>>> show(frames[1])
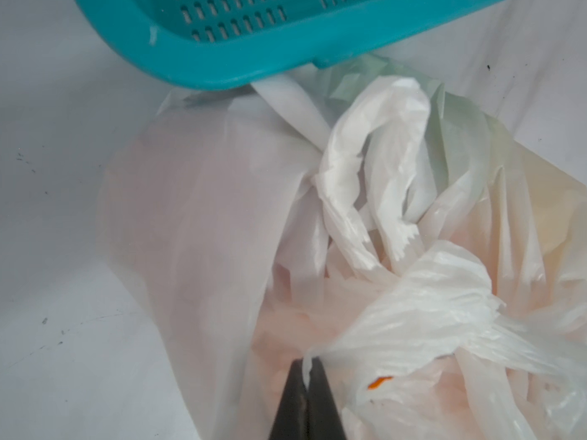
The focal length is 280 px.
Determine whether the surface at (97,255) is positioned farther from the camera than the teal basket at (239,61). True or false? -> true
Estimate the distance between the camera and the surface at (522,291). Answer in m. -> About 0.148 m from the camera.
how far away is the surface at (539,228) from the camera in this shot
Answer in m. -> That's 0.160 m.
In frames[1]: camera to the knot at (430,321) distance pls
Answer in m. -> Its depth is about 0.102 m.
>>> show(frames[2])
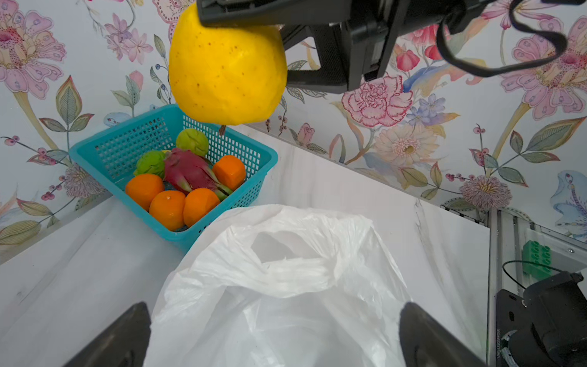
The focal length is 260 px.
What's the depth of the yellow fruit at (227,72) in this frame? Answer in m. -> It's about 0.138 m away.
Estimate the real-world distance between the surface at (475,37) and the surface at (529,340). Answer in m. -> The distance is about 0.451 m.
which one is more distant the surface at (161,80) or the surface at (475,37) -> The surface at (161,80) is the more distant one.
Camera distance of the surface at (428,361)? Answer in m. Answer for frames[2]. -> I'd estimate 0.085 m.
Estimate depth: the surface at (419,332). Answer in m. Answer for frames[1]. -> Somewhere near 0.101 m.
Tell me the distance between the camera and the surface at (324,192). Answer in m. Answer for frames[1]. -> Estimated at 0.095 m.
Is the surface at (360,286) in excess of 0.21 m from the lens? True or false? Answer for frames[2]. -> true
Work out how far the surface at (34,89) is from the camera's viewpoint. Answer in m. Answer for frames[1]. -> I'd say 0.161 m.
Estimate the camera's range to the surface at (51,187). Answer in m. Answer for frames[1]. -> The camera is 0.163 m from the surface at (51,187).
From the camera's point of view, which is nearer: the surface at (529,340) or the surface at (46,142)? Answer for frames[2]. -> The surface at (529,340).
